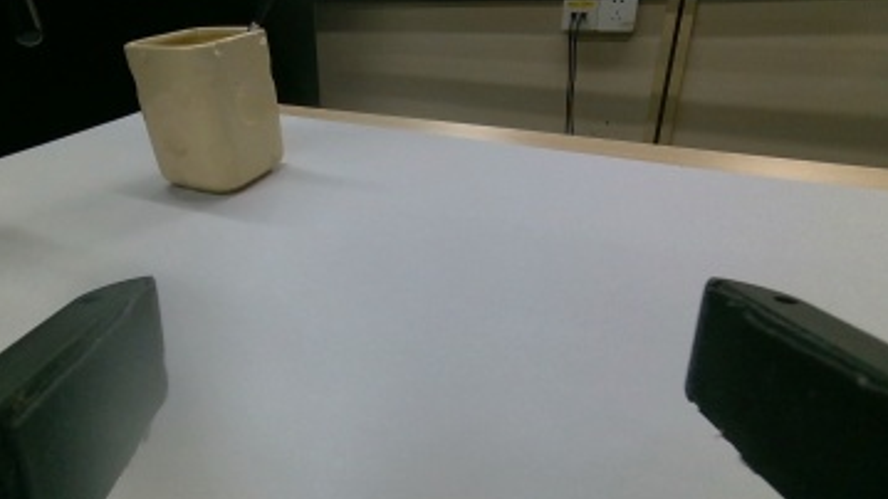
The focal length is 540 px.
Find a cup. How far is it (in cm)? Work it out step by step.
Pixel: (209, 107)
Edge pixels: (143, 121), (275, 99)
Apparent span = sqrt((275 - 143)^2 + (121 - 99)^2) = 134 px
Real span ≈ 9.8 cm
Depth = focal length * real span / apparent span = 540 * 9.8 / 134 = 39.5 cm
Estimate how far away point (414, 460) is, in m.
0.189
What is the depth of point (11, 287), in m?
0.314
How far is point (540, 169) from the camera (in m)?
0.402
